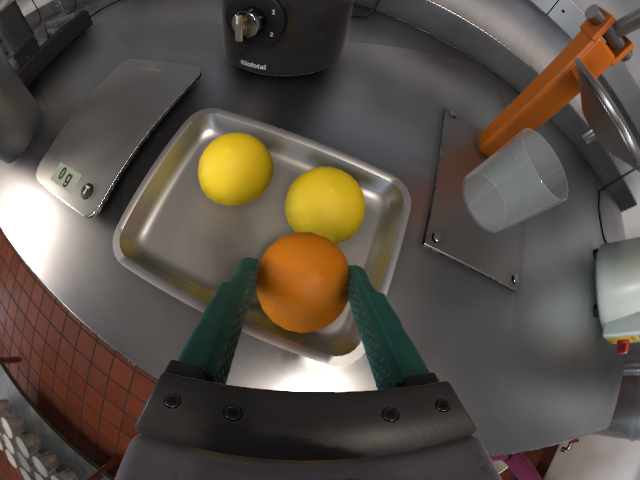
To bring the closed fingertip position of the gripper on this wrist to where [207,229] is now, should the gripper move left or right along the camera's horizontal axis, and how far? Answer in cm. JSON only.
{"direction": "left", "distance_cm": 8.5}

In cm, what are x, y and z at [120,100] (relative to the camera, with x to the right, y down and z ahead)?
(-24.6, -17.2, 20.9)

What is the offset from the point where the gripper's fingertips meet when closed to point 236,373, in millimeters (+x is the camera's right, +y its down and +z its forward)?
(-56, 86, 11)

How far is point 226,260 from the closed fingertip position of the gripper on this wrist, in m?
0.073

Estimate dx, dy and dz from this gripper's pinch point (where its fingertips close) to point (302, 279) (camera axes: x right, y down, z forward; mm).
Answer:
(2, 0, -24)

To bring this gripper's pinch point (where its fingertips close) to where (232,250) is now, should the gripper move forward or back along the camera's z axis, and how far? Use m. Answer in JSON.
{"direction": "forward", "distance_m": 0.035}

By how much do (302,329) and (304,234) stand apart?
62 mm

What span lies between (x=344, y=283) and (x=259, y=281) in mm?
54

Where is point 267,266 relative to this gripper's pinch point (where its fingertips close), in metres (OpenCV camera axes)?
(-0.020, -0.006, -0.014)

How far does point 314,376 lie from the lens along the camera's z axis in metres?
0.186

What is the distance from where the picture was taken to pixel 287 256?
0.149m

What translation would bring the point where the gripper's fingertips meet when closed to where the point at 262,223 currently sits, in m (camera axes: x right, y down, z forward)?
(-0.037, -0.036, 0.045)

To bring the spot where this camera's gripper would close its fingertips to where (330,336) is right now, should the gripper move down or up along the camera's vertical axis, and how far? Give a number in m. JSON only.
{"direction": "down", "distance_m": 0.056}

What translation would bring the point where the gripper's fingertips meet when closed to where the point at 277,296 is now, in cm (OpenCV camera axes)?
(-1.3, 1.1, -2.2)

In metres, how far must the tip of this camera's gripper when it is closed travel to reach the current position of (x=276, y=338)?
0.051

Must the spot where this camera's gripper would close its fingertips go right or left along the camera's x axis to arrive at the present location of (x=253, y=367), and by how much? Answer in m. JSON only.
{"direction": "left", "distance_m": 0.042}

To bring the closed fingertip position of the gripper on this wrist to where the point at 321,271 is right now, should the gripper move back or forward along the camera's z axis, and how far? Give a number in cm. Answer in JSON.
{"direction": "back", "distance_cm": 2.0}

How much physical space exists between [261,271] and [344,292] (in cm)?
5.4

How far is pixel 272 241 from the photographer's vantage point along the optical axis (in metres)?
0.209

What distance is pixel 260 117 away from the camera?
24.6 cm
